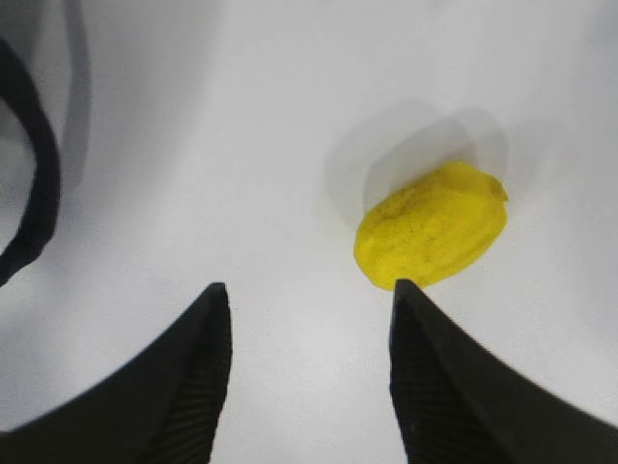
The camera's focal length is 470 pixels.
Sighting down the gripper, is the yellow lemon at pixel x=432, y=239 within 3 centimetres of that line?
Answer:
No.
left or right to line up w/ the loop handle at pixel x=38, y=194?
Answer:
Left.
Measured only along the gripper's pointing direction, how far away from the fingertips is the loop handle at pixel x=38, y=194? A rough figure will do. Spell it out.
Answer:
Sixteen centimetres.
